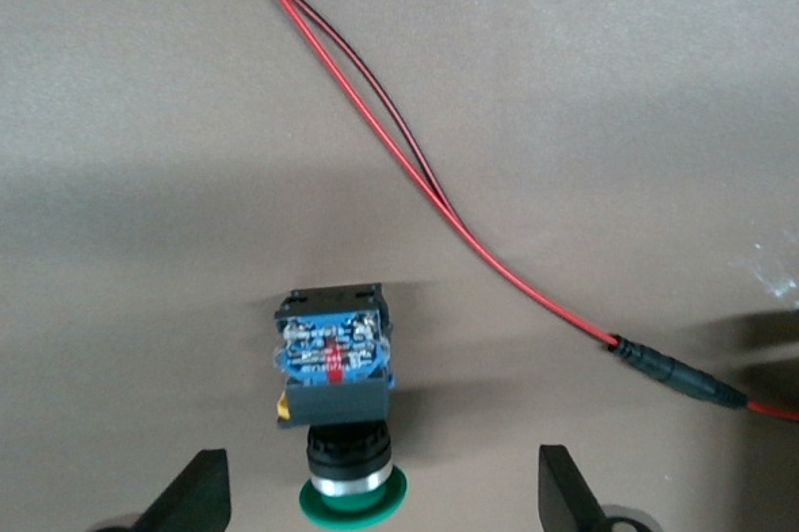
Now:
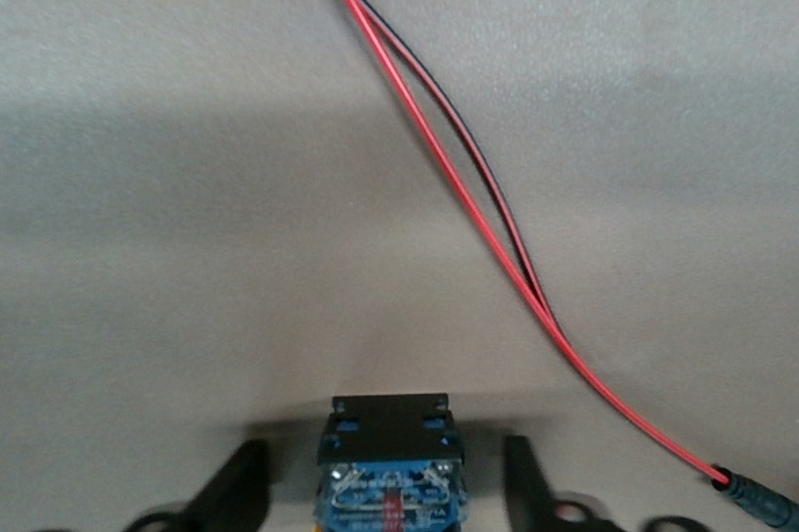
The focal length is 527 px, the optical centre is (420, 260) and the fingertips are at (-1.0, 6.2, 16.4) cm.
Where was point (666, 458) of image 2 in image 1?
[567, 328]
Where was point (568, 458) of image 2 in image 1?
[484, 332]
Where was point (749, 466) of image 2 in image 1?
[638, 332]
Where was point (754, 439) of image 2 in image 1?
[639, 308]
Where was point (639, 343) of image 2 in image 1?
[529, 231]
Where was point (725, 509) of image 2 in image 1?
[626, 373]
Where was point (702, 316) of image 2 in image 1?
[577, 206]
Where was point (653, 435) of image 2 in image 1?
[549, 306]
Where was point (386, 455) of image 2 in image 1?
[323, 310]
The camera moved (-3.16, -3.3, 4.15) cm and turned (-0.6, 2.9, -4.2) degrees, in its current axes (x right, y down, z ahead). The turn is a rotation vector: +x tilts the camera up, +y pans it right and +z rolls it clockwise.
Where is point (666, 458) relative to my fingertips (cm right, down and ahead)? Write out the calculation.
Same point in image 1: (567, 328)
Lens distortion: small
Corrected for the turn = (567, 328) rotated by (0.6, -2.9, 4.2) degrees = (533, 331)
Parallax in x = 533 - 666 = -133 px
Pixels from centre = 533 - 420 = 113 px
Depth = (focal length × move right - pixels from centre × move ahead) / parallax = (527 × (-3.16) - 113 × 4.15) / (-133) = (-1665.32 - 468.95) / (-133) = -2134.27 / (-133) = 16.0 cm
Right of the camera = (x - centre x) × depth / focal length = (666 - 420) × 16.0 / 527 = 7.5 cm
Down from the camera = (y - centre y) × depth / focal length = (458 - 260) × 16.0 / 527 = 6.0 cm
Offset = (right, down, depth) - fingertips = (7.5, 6.0, 16.0) - (-1.0, 6.2, 16.4) = (8.5, -0.2, -0.4) cm
Would closing now pinch that exact spot? no
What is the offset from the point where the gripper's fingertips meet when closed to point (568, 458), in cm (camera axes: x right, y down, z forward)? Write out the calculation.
Same point in image 1: (484, 332)
Lens distortion: small
Corrected for the turn = (484, 332) rotated by (0.6, -2.9, 4.2) degrees = (452, 330)
Parallax in y = 330 - 458 = -128 px
Pixels from centre = 330 - 260 = 70 px
Depth = (focal length × move down - pixels from centre × move ahead) / parallax = (527 × (-3.3) - 70 × 4.15) / (-128) = (-1739.1 - 290.5) / (-128) = -2029.6 / (-128) = 15.9 cm
Right of the camera = (x - centre x) × depth / focal length = (568 - 420) × 15.9 / 527 = 4.5 cm
Down from the camera = (y - centre y) × depth / focal length = (458 - 260) × 15.9 / 527 = 6.0 cm
Offset = (right, down, depth) - fingertips = (4.5, 6.0, 15.9) - (-1.0, 6.2, 16.4) = (5.5, -0.2, -0.5) cm
Would closing now pinch that exact spot? no
